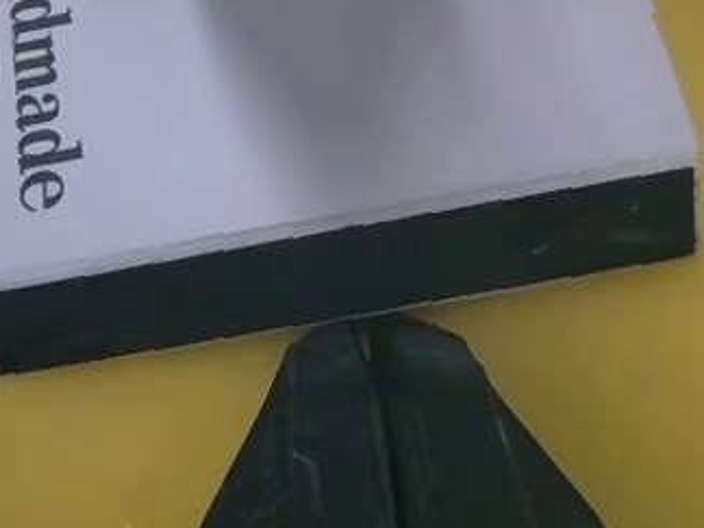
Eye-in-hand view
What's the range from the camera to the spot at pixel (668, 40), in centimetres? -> Roughly 11.4 centimetres from the viewpoint.
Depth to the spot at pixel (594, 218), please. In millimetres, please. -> Looks like 96 millimetres.
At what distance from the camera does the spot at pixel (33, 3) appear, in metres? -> I'd say 0.109 metres.
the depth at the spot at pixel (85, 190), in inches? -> Roughly 3.8 inches.
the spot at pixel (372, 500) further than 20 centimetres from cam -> No.
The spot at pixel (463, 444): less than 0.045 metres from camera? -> No.
